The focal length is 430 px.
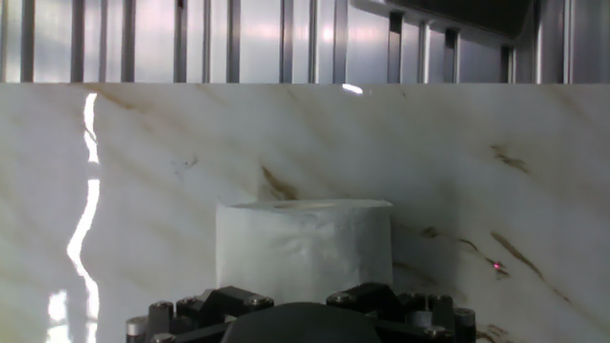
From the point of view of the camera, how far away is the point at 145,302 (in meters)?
0.33

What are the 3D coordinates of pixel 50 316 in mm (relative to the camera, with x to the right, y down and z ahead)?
(-191, 109, 330)

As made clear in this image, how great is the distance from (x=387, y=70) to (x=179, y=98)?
156 mm

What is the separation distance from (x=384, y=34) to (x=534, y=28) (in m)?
0.11

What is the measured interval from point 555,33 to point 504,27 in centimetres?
4.4

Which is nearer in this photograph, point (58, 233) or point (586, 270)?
point (586, 270)

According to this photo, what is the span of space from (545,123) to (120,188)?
1.026 feet

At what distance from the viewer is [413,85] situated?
0.31m

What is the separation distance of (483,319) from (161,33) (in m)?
0.32

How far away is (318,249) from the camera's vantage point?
20.1 cm

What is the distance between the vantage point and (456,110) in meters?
0.31

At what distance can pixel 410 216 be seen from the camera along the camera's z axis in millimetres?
315

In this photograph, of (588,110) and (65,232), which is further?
(65,232)

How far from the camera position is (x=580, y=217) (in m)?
0.31

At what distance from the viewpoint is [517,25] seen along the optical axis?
299 mm

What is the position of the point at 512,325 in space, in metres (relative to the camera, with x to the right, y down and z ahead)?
(0.148, 0.110, 0.311)

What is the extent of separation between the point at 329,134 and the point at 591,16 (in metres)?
0.21

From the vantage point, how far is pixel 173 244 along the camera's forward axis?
0.33 metres

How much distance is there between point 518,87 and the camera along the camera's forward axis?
31.0 centimetres

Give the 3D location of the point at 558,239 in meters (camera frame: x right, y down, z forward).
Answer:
(0.180, 0.048, 0.309)

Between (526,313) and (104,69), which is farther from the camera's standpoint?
(104,69)
